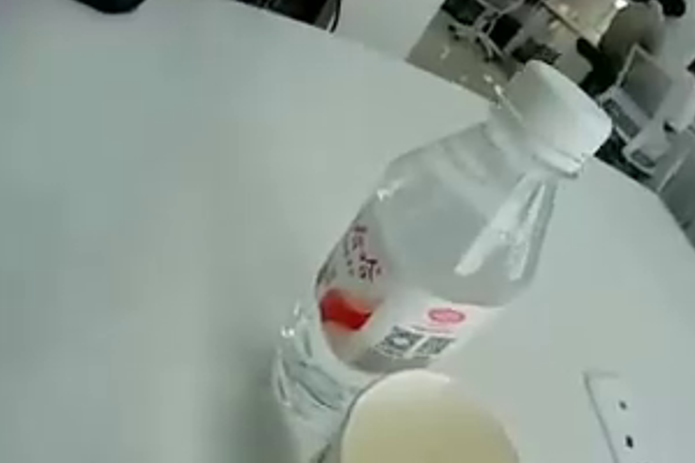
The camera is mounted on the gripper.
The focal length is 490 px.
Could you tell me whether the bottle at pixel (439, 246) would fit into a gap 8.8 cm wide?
Yes
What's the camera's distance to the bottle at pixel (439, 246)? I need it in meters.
0.165 m
